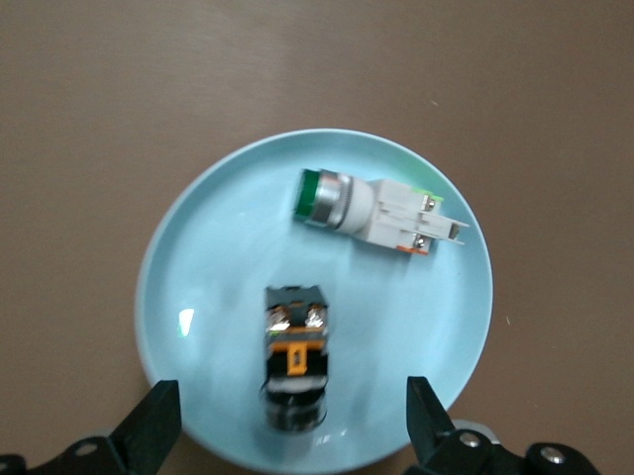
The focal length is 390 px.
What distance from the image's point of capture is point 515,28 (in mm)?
211

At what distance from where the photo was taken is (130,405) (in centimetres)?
20.6

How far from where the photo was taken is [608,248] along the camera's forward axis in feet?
0.799

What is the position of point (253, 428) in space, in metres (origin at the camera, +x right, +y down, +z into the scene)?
(-0.038, 0.105, 0.214)

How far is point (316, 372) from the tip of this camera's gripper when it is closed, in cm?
1.9

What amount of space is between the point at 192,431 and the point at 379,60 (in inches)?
8.54

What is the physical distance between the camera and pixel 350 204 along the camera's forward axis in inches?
6.98

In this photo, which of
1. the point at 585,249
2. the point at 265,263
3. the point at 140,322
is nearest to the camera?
the point at 140,322

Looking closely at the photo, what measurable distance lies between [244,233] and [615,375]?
0.267m

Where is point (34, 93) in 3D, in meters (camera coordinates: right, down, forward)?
(-0.132, -0.068, 0.175)

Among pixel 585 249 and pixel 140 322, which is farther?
pixel 585 249

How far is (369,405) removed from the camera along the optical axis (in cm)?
22.6

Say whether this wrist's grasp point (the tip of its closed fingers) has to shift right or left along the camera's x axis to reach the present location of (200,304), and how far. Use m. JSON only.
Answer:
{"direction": "left", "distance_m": 0.052}

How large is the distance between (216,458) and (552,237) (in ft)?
0.789

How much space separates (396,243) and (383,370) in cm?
8.8

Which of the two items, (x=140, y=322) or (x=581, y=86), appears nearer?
(x=140, y=322)

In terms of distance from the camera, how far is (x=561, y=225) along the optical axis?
0.235 m

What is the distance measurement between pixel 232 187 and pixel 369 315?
10.3 centimetres

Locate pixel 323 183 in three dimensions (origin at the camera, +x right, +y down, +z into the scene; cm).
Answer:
(0.1, -2.6, 17.7)

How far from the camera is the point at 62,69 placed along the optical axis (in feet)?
0.576

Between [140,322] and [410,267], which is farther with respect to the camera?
[410,267]

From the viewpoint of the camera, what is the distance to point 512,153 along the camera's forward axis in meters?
0.222

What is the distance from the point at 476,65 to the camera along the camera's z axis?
0.210m

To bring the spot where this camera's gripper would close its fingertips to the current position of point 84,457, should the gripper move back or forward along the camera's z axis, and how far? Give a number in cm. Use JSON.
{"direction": "back", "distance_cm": 6.5}

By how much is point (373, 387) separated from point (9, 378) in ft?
0.630

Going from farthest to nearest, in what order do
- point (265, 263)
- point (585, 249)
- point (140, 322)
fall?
point (585, 249), point (265, 263), point (140, 322)

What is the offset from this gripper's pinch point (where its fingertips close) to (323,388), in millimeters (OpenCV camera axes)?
(12, 9, 21)
